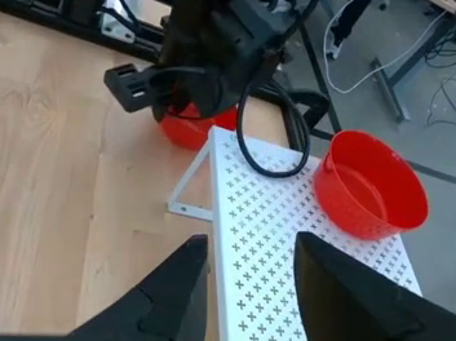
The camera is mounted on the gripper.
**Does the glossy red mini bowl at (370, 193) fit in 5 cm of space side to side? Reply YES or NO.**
NO.

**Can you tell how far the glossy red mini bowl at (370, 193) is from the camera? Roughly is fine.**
Around 46 cm.

